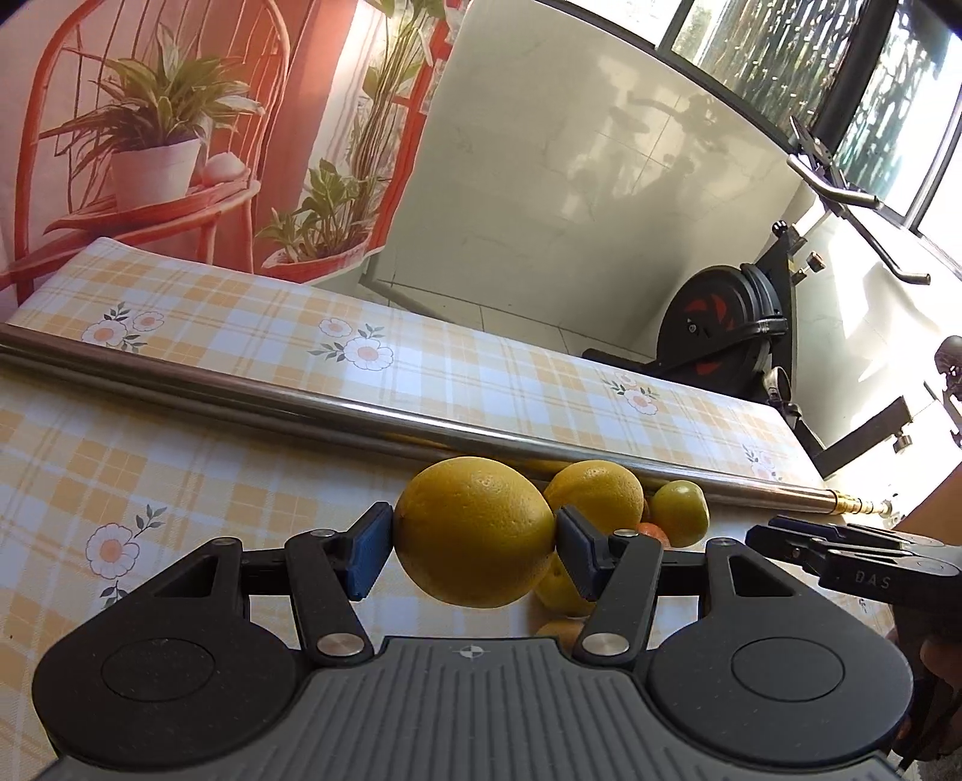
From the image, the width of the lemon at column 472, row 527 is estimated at 48 millimetres.
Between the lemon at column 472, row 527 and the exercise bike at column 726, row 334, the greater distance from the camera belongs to the exercise bike.
